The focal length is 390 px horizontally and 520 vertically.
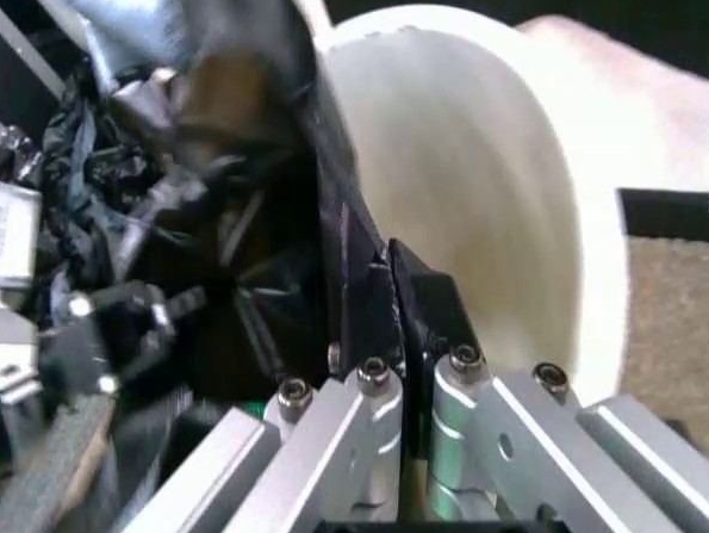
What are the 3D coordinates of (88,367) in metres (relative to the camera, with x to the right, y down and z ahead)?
(-0.128, 0.036, 0.182)

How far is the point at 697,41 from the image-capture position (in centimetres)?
23.7

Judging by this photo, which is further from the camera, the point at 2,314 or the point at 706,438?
the point at 706,438

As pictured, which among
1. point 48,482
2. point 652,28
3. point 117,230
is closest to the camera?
point 652,28

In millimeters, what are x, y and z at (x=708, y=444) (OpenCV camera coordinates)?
(310, 117, 339)

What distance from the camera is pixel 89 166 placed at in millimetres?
808

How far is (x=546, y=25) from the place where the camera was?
325 millimetres

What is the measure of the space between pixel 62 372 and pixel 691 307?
51.9 centimetres

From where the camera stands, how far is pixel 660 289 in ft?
1.317

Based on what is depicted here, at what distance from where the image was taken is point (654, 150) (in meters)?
0.367

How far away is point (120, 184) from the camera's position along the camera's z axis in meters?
0.809

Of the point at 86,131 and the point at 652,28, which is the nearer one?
the point at 652,28

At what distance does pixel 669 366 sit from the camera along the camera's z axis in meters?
0.372

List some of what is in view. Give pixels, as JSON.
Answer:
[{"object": "garbage bag", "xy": [330, 235]}, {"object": "trash bin", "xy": [473, 202]}]

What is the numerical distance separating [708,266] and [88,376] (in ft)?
1.749

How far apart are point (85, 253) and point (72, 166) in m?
0.309

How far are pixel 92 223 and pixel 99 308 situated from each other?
30.69 inches

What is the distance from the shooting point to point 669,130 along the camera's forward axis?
1.146 feet
